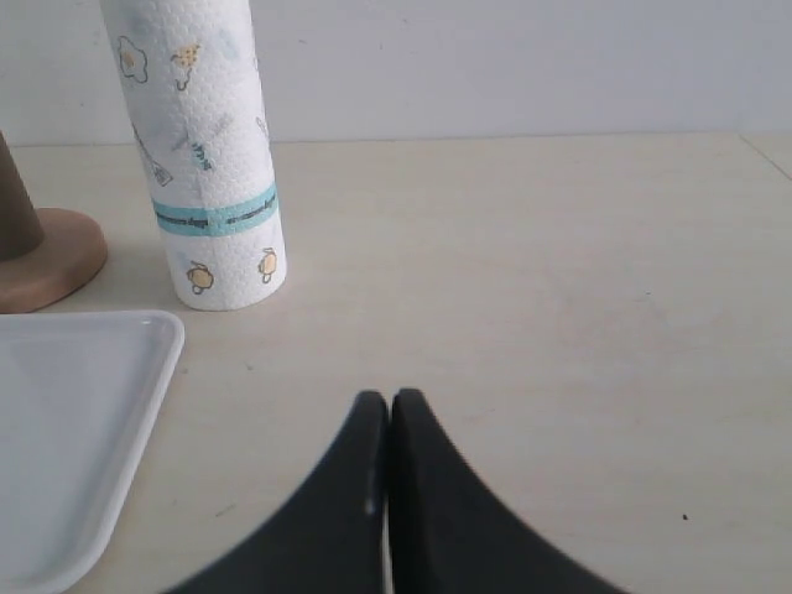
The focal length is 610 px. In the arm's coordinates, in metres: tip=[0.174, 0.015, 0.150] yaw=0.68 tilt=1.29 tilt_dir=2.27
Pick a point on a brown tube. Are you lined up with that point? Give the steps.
Brown tube: pixel (20, 228)
Spot straight below the gripper: below the image
Error right in the image ≈ -0.283 m
Error up in the image ≈ 0.310 m
Image right, in the arm's axes = (cos(yaw), sin(yaw)) = (cos(0.68), sin(0.68)) = (0.778, 0.629)
Image up, in the arm's axes = (-sin(yaw), cos(yaw)) = (-0.629, 0.778)
Move = error right × image right + error up × image up = -0.283 × (0.778, 0.629) + 0.310 × (-0.629, 0.778) = (-0.415, 0.063) m
New position = tip + move = (0.174, 0.015) + (-0.415, 0.063) = (-0.241, 0.078) m
Distance to move = √((-0.415)² + 0.063²) = 0.420 m
Lined up (within 0.02 m)? 0.420 ≥ 0.02, so no
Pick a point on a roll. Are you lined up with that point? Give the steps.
Roll: pixel (186, 52)
Spot straight below the gripper: below the image
Error right in the image ≈ -0.112 m
Error up in the image ≈ 0.262 m
Image right, in the arm's axes = (cos(yaw), sin(yaw)) = (cos(0.68), sin(0.68)) = (0.778, 0.629)
Image up, in the arm's axes = (-sin(yaw), cos(yaw)) = (-0.629, 0.778)
Move = error right × image right + error up × image up = -0.112 × (0.778, 0.629) + 0.262 × (-0.629, 0.778) = (-0.252, 0.133) m
New position = tip + move = (0.174, 0.015) + (-0.252, 0.133) = (-0.078, 0.148) m
Distance to move = √((-0.252)² + 0.133²) = 0.285 m
Lined up (within 0.02 m)? 0.285 ≥ 0.02, so no
